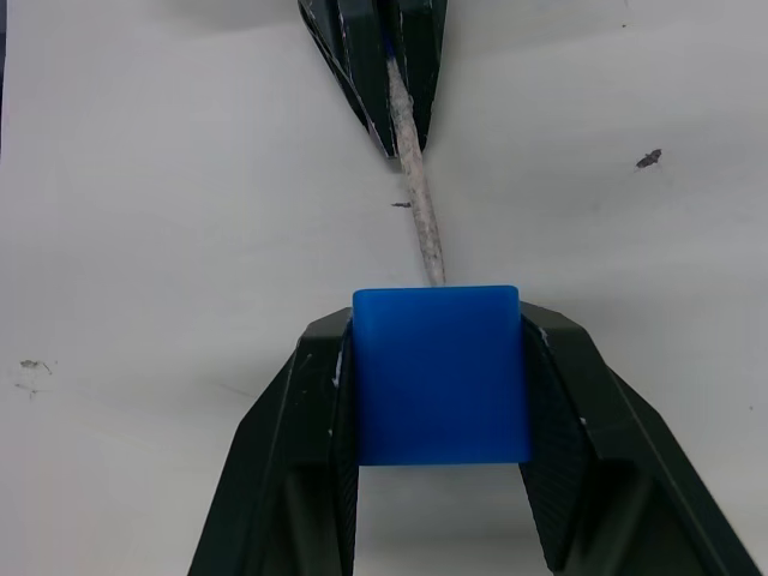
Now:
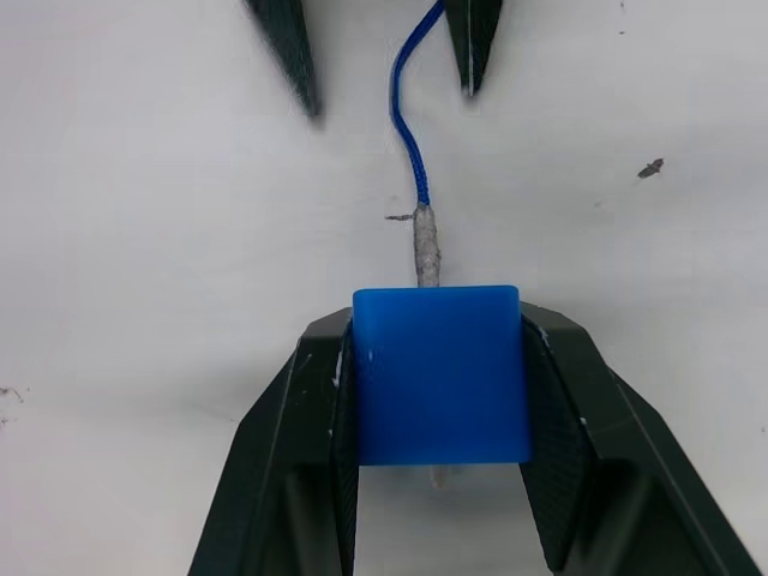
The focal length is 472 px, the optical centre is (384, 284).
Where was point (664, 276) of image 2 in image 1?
[659, 262]
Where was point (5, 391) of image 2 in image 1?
[35, 364]
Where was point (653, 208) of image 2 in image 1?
[650, 197]
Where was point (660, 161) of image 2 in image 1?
[658, 151]
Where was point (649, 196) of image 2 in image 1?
[647, 185]
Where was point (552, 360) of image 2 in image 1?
on the gripper
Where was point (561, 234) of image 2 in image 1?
[560, 221]
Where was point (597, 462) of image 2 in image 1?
on the gripper
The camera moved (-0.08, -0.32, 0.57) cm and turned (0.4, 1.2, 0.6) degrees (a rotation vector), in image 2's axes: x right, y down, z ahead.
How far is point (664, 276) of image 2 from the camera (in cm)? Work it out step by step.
Same point in image 1: (659, 262)
Lens distortion: small
With the camera's turn undone = (659, 262) rotated by (-0.4, -1.2, -0.6) degrees = (646, 263)
Shift in x = 646 − 664 = -18 px
Pixels from centre = 646 − 384 = 262 px
Depth = (focal length × move right − pixels from centre × move ahead) ÷ shift = (472 × (-0.08) − 262 × 0.57) ÷ (-18) = (-37.76 − 149.34) ÷ (-18) = -187.1 ÷ (-18) = 10.4 cm
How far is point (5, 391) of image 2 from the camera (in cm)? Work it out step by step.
Same point in image 1: (35, 364)
Lens distortion: small
With the camera's turn undone = (35, 364) rotated by (-0.4, -1.2, -0.6) degrees = (20, 372)
Shift in y = 372 − 391 = -19 px
Pixels from centre = 372 − 284 = 88 px
Depth = (focal length × move down − pixels from centre × move ahead) ÷ shift = (472 × (-0.32) − 88 × 0.57) ÷ (-19) = (-151.04 − 50.16) ÷ (-19) = -201.2 ÷ (-19) = 10.6 cm
